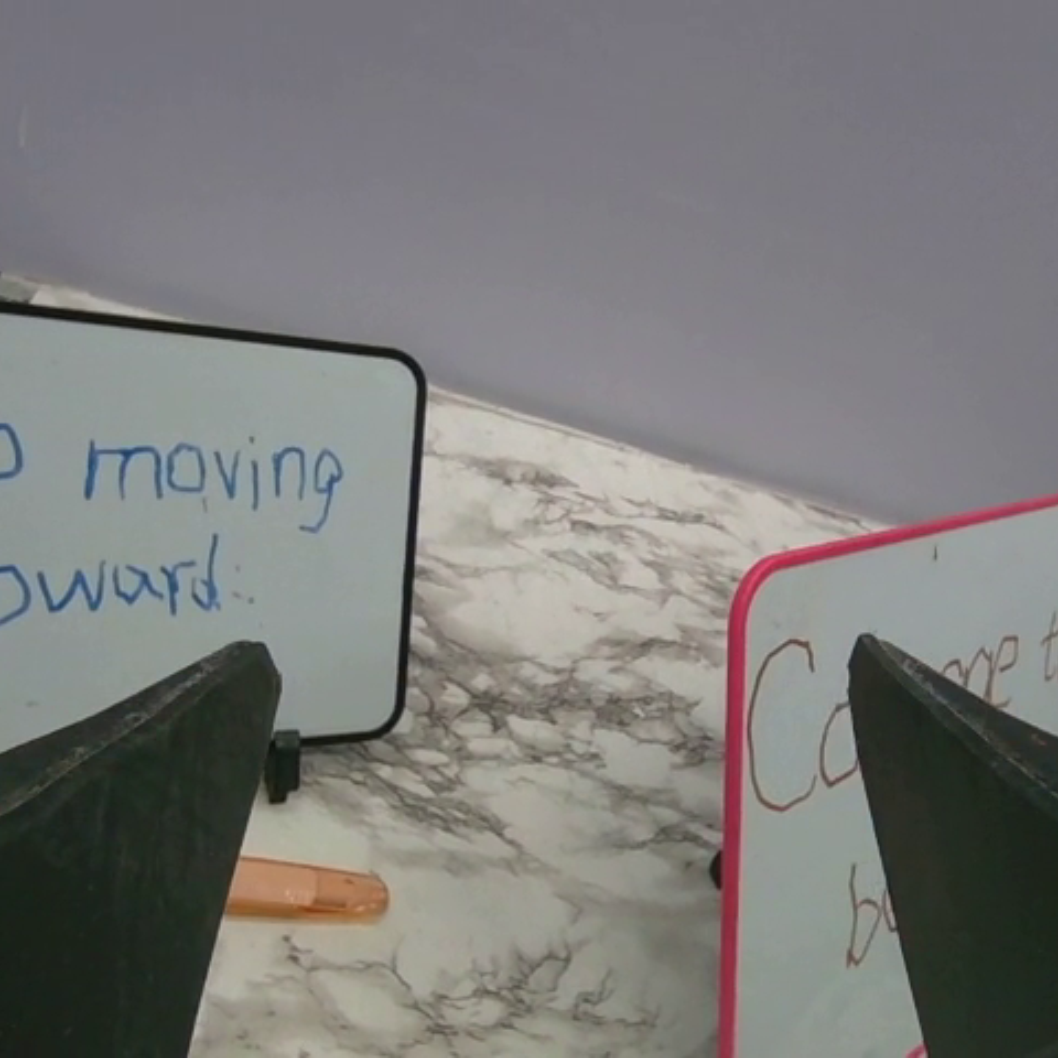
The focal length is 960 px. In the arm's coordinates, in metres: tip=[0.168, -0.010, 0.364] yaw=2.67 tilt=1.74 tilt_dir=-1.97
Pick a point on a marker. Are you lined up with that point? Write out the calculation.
Marker: pixel (283, 891)
Where the gripper would land if lowered straight down: below the picture
Offset right in the picture ~ -0.011 m
Offset up in the picture ~ 0.141 m
Picture right, in the arm's axes = (cos(yaw), sin(yaw)) = (cos(2.67), sin(2.67)) = (-0.891, 0.454)
Picture up, in the arm's axes = (-sin(yaw), cos(yaw)) = (-0.454, -0.891)
Move = offset right * picture right + offset up * picture up = -0.011 * (-0.891, 0.454) + 0.141 * (-0.454, -0.891) = (-0.054, -0.131) m
Target = tip + move = (0.168, -0.010) + (-0.054, -0.131) = (0.114, -0.141) m
Length of the move = sqrt((-0.054)**2 + (-0.131)**2) = 0.142 m
Lined up (within 0.02 m)? 0.142 >= 0.02, so no
